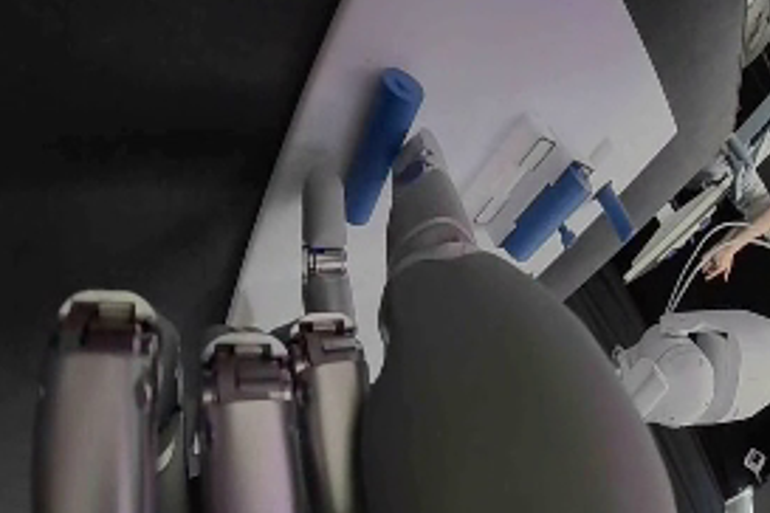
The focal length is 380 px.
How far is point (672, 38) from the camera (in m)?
0.19
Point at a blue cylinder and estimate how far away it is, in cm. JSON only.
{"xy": [396, 105], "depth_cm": 11.1}
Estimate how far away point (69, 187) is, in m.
0.09
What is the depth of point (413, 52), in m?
0.12
